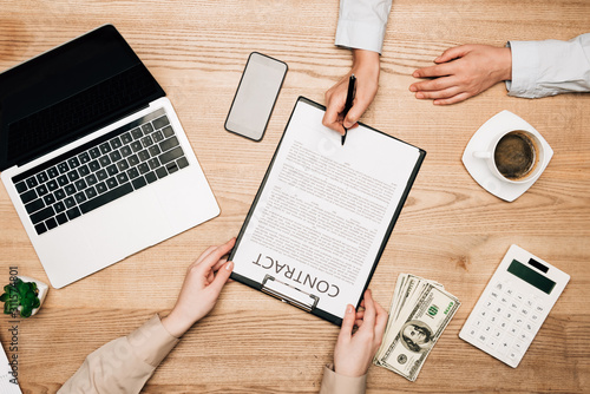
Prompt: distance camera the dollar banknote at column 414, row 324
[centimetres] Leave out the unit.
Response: 93.8

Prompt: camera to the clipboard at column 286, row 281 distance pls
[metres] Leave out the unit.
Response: 0.927

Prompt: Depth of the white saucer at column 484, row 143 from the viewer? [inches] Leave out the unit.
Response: 36.6

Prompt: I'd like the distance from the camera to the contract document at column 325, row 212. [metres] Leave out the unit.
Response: 0.927

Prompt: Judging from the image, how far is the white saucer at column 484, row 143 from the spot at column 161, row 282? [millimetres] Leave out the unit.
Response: 567

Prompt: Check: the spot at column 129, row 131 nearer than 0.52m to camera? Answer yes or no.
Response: No

